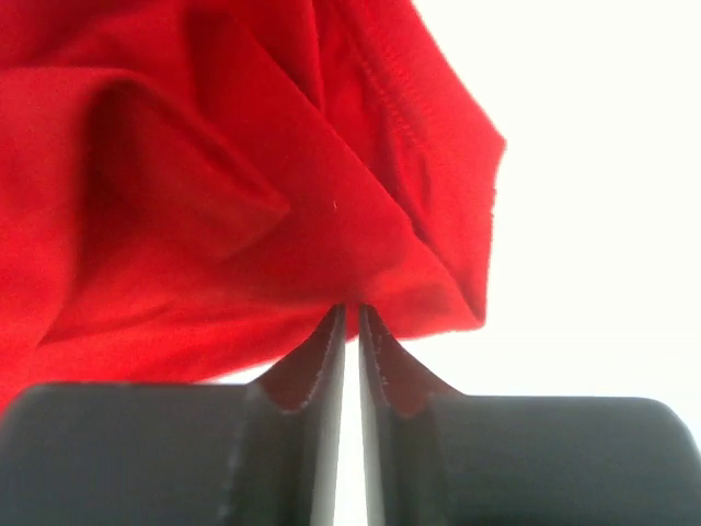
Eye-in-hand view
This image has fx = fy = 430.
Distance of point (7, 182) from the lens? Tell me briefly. It's roughly 11.9 cm from the lens.
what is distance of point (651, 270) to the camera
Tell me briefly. Its depth is about 19.0 cm.
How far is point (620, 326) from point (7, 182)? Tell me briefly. Best guess: 25.2 cm.
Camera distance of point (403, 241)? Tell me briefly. Close to 14.5 cm.
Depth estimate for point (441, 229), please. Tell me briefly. Point (441, 229) sits about 15.3 cm away.
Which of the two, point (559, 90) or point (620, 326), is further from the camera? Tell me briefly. point (620, 326)
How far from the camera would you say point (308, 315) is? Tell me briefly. It's about 16.2 cm away.
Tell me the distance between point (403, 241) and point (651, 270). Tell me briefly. Somewhere around 12.5 cm.
